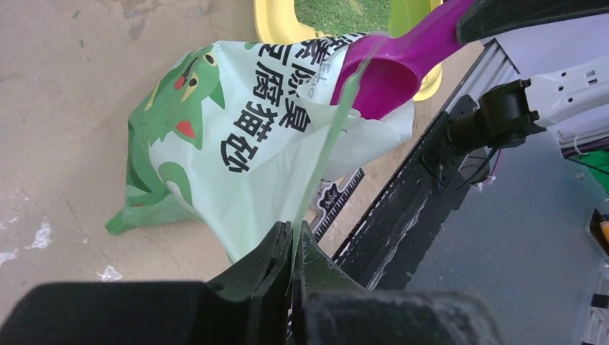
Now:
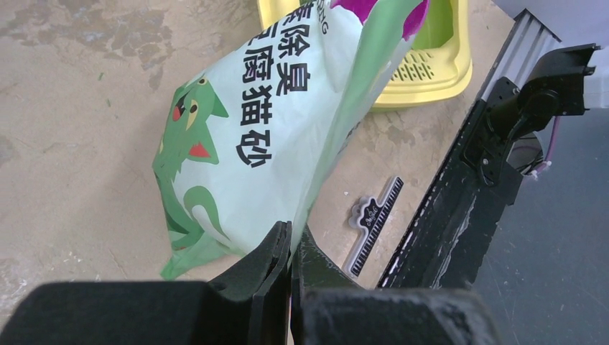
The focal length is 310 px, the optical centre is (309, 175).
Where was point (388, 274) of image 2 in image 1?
[338, 257]
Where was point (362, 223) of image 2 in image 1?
[321, 204]
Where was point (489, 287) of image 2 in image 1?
[426, 280]
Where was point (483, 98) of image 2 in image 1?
[447, 111]
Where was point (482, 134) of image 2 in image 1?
[441, 142]
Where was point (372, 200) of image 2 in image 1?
[333, 184]
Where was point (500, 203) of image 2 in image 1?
[447, 207]
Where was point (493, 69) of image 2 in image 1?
[459, 86]
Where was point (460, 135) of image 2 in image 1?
[422, 140]
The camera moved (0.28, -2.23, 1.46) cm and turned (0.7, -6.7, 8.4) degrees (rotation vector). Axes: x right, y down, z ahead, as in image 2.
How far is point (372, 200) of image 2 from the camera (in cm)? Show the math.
In image 1: (333, 184)
Lens distortion: small
With the camera's turn undone = (333, 184) rotated by (-0.7, 6.7, -8.4) degrees = (371, 182)
Disparity in y = 182 - 200 = -18 px
Pixels from centre = 182 - 175 = 7 px
Depth = (focal length × move down - pixels from centre × move ahead) / disparity = (310 × (-2.23) - 7 × 1.46) / (-18) = (-691.3 - 10.22) / (-18) = -701.52 / (-18) = 39.0 cm
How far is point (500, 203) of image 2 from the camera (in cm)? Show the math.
In image 1: (447, 207)
Lens distortion: small
With the camera's turn undone = (447, 207) rotated by (-0.7, 6.7, -8.4) degrees = (497, 188)
Disparity in y = 188 - 203 = -15 px
Pixels from centre = 188 - 175 = 13 px
Depth = (focal length × move down - pixels from centre × move ahead) / disparity = (310 × (-2.23) - 13 × 1.46) / (-15) = (-691.3 - 18.98) / (-15) = -710.28 / (-15) = 47.4 cm
